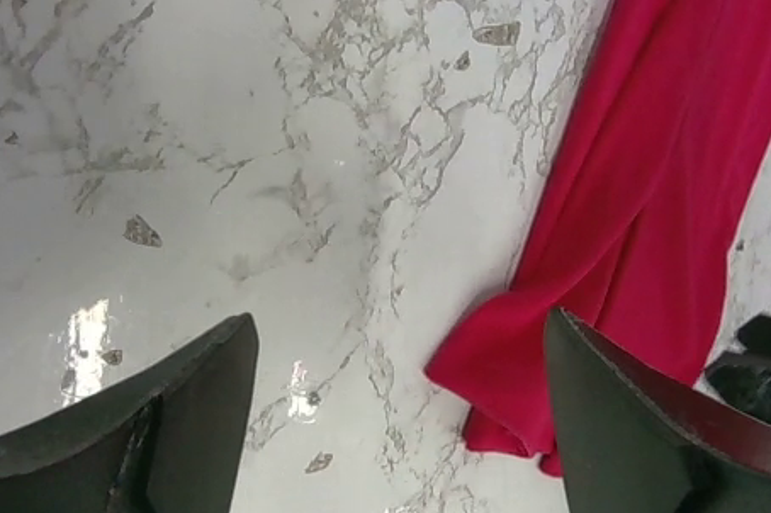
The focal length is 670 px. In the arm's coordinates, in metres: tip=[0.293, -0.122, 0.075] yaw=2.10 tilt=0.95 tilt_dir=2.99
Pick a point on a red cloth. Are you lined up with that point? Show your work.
Red cloth: pixel (678, 101)
Where the gripper would land if lowered straight down: (253, 275)
Gap right in the image: about 0.217 m
Gap up in the image: about 0.052 m
Image right, in the arm's axes = (cos(yaw), sin(yaw)) = (cos(2.10), sin(2.10)) = (-0.505, 0.863)
Image up, in the arm's axes = (-sin(yaw), cos(yaw)) = (-0.863, -0.505)
Move = gap right * image right + gap up * image up = 0.217 * (-0.505, 0.863) + 0.052 * (-0.863, -0.505) = (-0.154, 0.161) m
New position = tip + move = (0.293, -0.122) + (-0.154, 0.161) = (0.139, 0.039) m
Length of the move = sqrt((-0.154)^2 + 0.161^2) = 0.223 m
Lined up (within 0.02 m)? 0.223 >= 0.02, so no
